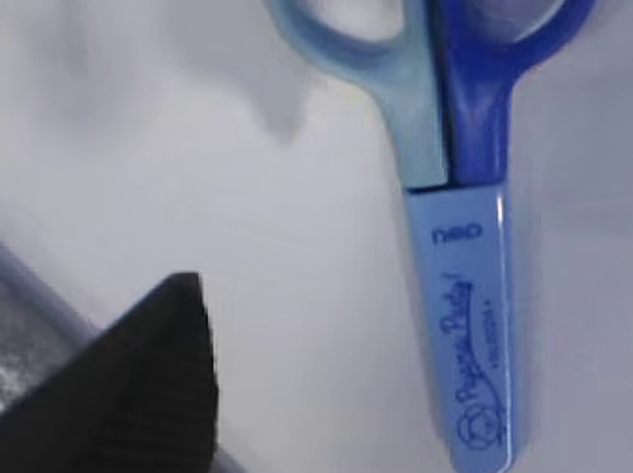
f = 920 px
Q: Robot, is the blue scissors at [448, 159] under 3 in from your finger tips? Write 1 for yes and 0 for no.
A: 1
